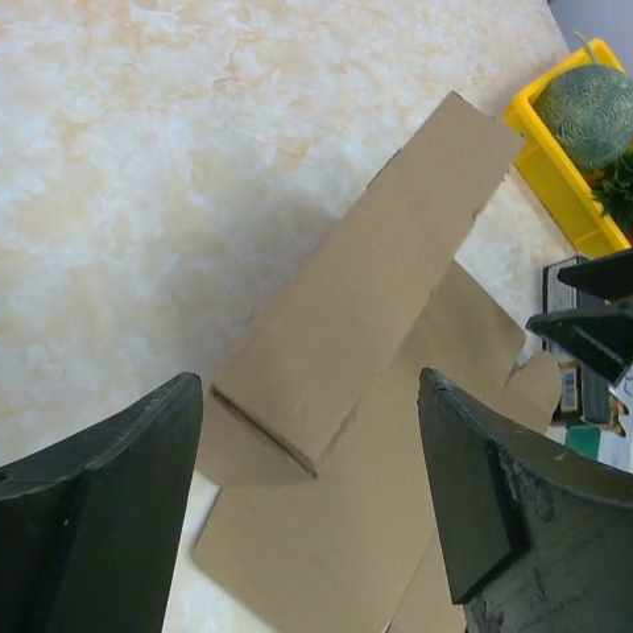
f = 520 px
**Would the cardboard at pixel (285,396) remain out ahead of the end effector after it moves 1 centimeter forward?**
Yep

